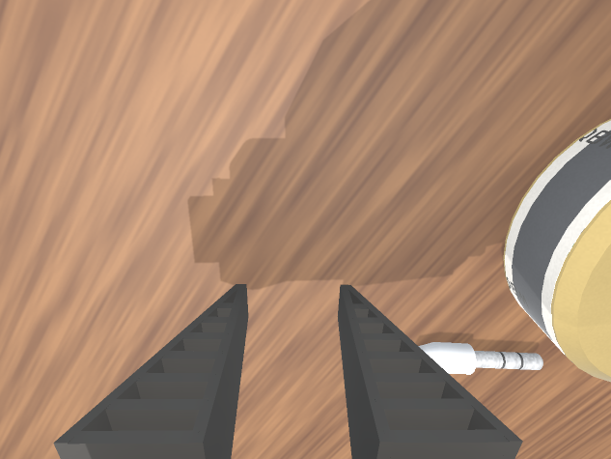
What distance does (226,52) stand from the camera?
10.3 centimetres

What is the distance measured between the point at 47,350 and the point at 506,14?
7.30 inches

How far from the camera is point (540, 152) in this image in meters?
0.121

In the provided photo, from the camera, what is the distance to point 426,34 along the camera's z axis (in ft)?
0.341

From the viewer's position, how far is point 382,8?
100 mm

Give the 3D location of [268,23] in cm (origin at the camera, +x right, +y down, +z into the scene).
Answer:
(-1.0, -5.4, 10.0)

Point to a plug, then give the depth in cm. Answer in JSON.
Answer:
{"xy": [469, 358], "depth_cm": 14.5}

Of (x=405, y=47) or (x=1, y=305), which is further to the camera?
(x=1, y=305)

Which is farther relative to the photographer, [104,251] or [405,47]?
[104,251]

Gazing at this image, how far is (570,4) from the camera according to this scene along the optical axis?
10.3 centimetres

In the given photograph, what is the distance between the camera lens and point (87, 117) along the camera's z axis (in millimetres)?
108

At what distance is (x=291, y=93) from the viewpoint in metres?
0.108

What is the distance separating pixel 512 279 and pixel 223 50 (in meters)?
0.116

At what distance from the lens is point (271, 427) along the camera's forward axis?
0.170 meters

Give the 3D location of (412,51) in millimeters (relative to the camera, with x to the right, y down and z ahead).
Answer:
(29, -49, 106)

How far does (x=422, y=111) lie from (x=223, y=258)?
0.078 m

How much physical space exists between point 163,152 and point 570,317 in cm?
12.5

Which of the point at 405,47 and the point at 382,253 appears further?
the point at 382,253
